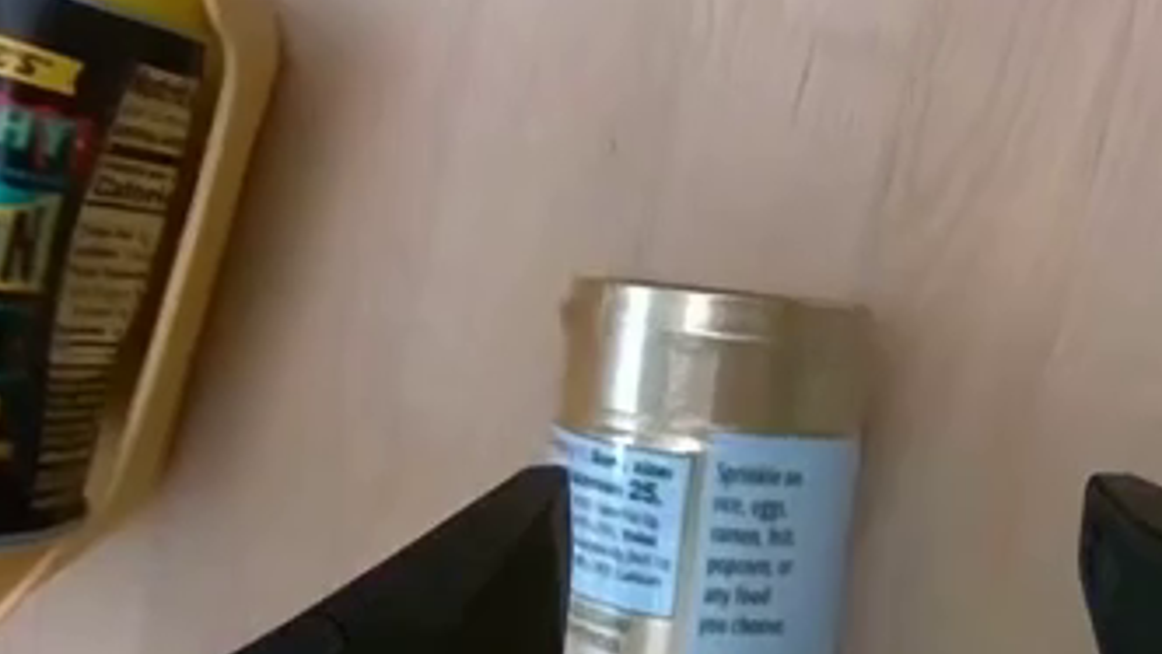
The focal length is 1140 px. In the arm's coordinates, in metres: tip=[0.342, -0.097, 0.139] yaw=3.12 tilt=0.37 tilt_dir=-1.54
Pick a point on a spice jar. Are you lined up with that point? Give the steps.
Spice jar: at (705, 575)
Where the gripper would land: (766, 445)
Error right in the picture ≈ -0.011 m
Error up in the picture ≈ -0.023 m
Picture right, in the arm's axes = (cos(yaw), sin(yaw)) = (cos(3.12), sin(3.12)) = (-1.000, 0.022)
Picture up, in the arm's axes = (-sin(yaw), cos(yaw)) = (-0.022, -1.000)
Move = error right * picture right + error up * picture up = -0.011 * (-1.000, 0.022) + (-0.023) * (-0.022, -1.000) = (0.012, 0.023) m
Target = tip + move = (0.342, -0.097) + (0.012, 0.023) = (0.354, -0.074) m
Distance to move = sqrt(0.012^2 + 0.023^2) = 0.026 m
Lined up (within 0.02 m)? 0.026 >= 0.02, so no
